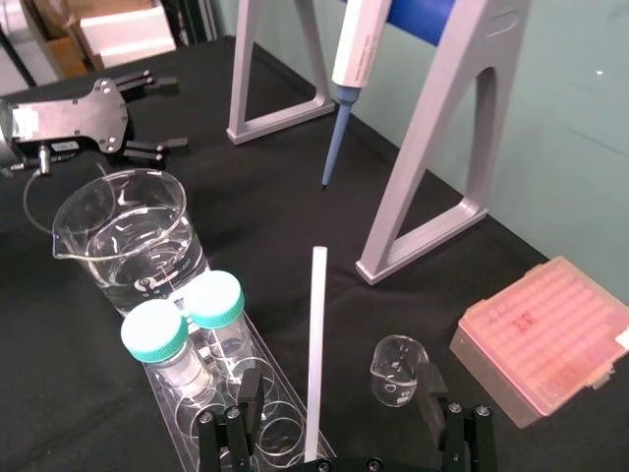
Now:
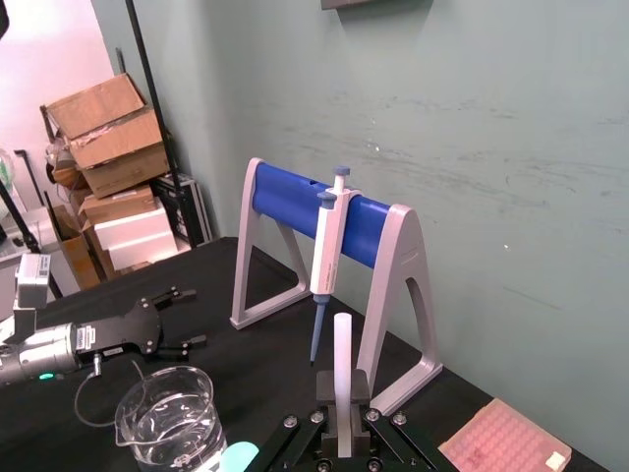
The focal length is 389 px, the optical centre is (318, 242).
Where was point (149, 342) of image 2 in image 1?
[112, 139]
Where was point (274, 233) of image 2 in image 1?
[292, 48]
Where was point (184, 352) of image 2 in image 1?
[158, 156]
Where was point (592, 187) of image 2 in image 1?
out of view
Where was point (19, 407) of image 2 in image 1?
out of view
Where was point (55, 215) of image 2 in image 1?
[37, 8]
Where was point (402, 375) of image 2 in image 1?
[433, 217]
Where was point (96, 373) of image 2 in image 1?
[43, 170]
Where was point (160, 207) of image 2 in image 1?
[158, 6]
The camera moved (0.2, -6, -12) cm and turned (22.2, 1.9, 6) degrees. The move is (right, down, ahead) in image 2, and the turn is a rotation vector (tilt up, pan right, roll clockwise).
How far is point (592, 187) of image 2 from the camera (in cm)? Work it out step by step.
In image 1: out of view, so can't triangulate
Depth ≈ 56.4 cm
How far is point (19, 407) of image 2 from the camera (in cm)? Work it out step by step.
In image 1: out of view, so can't triangulate
Depth ≈ 53.9 cm
